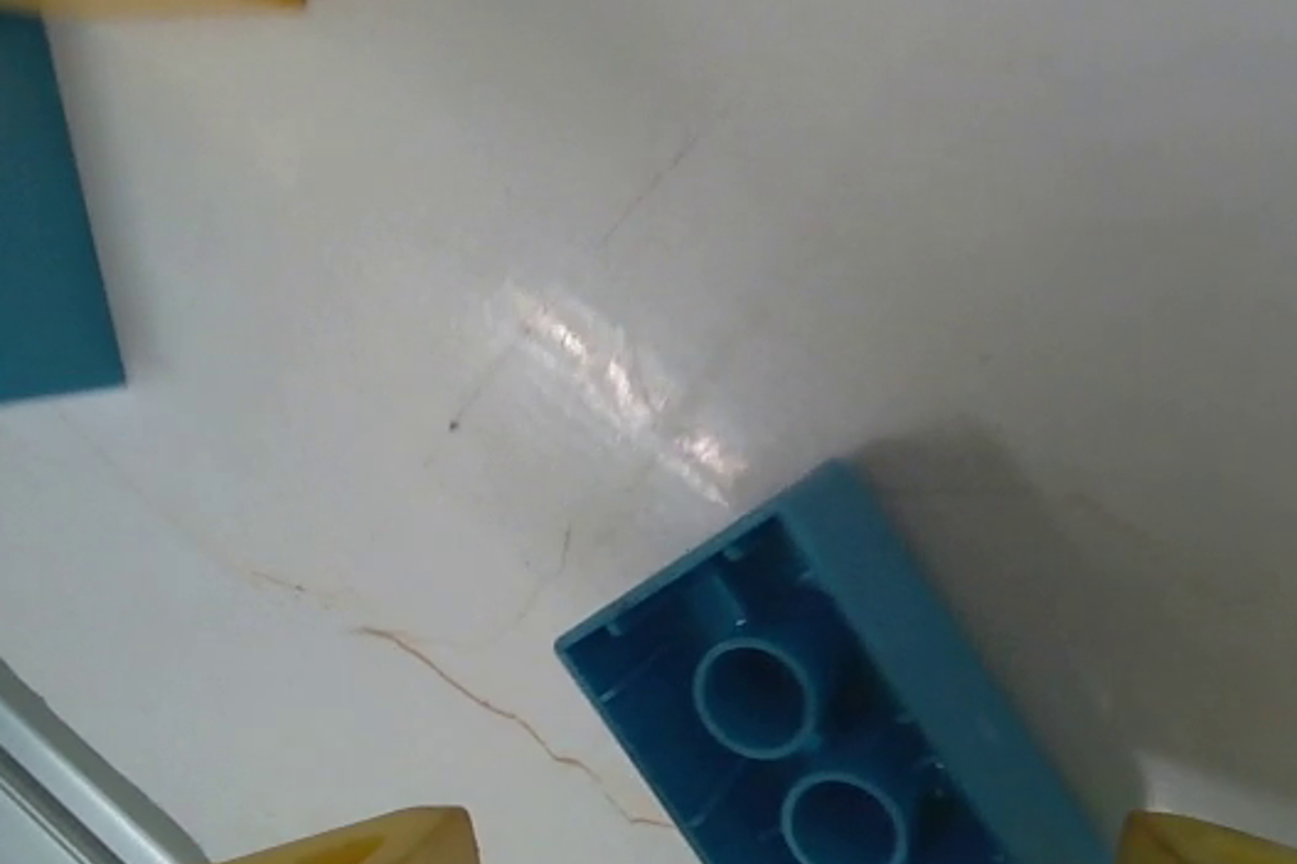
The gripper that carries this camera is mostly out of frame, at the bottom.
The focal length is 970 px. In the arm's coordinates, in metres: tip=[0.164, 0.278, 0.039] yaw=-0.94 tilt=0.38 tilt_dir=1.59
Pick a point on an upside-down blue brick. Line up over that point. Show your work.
Upside-down blue brick: pixel (862, 835)
Going straight down, the gripper lands at: (811, 831)
Offset right in the picture ≈ 0.005 m
Offset up in the picture ≈ -0.001 m
Picture right, in the arm's axes = (cos(yaw), sin(yaw)) = (cos(-0.94), sin(-0.94)) = (0.590, -0.808)
Picture up, in the arm's axes = (-sin(yaw), cos(yaw)) = (0.808, 0.590)
Move = offset right * picture right + offset up * picture up = 0.005 * (0.590, -0.808) + (-0.001) * (0.808, 0.590) = (0.002, -0.005) m
Target = tip + move = (0.164, 0.278) + (0.002, -0.005) = (0.166, 0.273) m
Distance to move = sqrt(0.002^2 + (-0.005)^2) = 0.005 m
Lined up before moving (within 0.02 m)? 0.005 < 0.02, so yes
